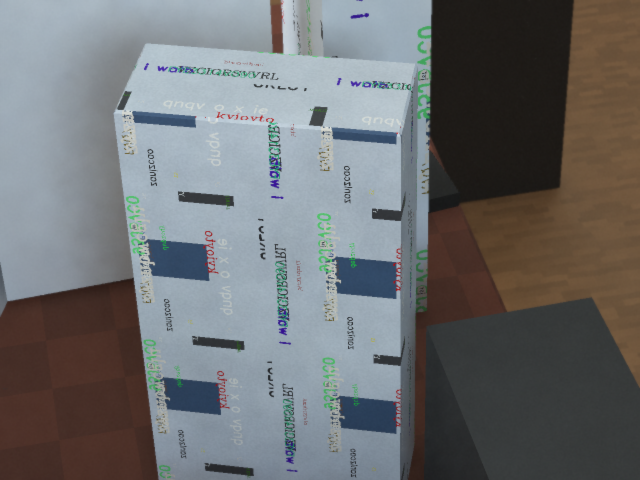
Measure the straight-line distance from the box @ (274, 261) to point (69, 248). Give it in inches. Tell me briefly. That's roughly 6.8 in.
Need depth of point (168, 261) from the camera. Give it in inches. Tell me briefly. 21.9 in, roughly.
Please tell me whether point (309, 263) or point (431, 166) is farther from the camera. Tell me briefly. That's point (431, 166).
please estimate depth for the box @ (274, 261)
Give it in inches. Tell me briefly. Somewhere near 21.6 in.
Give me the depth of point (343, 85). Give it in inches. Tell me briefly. About 20.8 in from the camera.
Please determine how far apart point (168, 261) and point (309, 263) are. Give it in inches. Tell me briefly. 1.8 in or so.
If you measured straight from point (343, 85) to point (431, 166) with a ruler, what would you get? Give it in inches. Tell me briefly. Looks like 9.2 in.
